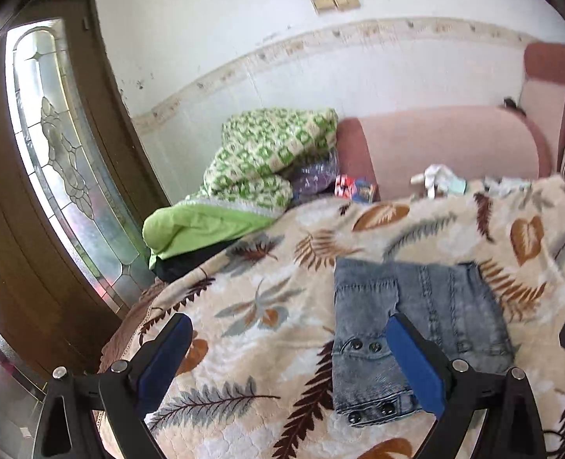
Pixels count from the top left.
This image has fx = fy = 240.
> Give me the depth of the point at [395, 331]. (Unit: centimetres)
9.6
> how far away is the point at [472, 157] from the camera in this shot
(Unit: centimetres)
51.9
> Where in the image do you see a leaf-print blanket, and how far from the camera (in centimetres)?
[250, 292], 46.9 cm
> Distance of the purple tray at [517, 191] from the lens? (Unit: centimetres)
No purple tray in this image
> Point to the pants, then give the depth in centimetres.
[413, 301], 26.7 cm
